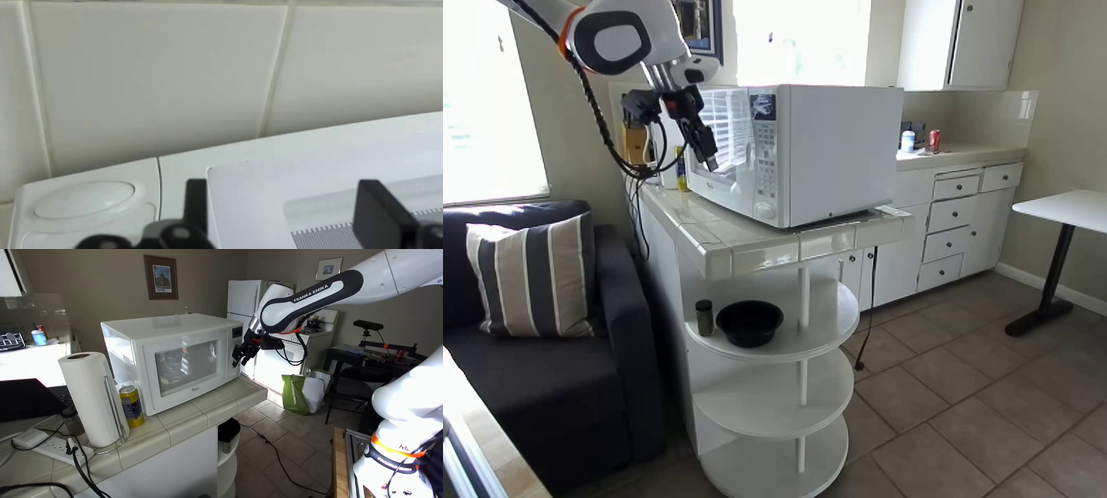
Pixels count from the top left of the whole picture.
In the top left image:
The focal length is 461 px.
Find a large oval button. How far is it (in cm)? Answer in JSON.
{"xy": [84, 199], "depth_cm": 28.9}
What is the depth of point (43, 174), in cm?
33.1
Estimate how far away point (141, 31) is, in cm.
27.0
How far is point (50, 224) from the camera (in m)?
0.280
